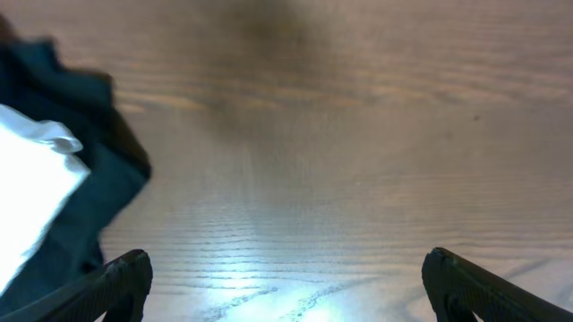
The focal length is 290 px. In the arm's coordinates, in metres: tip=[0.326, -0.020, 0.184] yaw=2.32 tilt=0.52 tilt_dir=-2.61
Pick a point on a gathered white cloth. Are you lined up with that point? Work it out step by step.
Gathered white cloth: pixel (45, 173)
Where the gripper would land: (262, 204)
Offset right in the picture ≈ -0.149 m
Offset up in the picture ≈ 0.028 m
Picture right, in the arm's axes = (cos(yaw), sin(yaw)) = (cos(2.32), sin(2.32)) = (-0.681, 0.732)
Picture up, in the arm's axes = (-sin(yaw), cos(yaw)) = (-0.732, -0.681)
Move = offset right × picture right + offset up × picture up = -0.149 × (-0.681, 0.732) + 0.028 × (-0.732, -0.681) = (0.081, -0.128) m
New position = tip + move = (0.326, -0.020) + (0.081, -0.128) = (0.407, -0.148) m
Length of the move = √(0.081² + (-0.128)²) = 0.151 m
Lined up (within 0.02 m)? 0.151 ≥ 0.02, so no
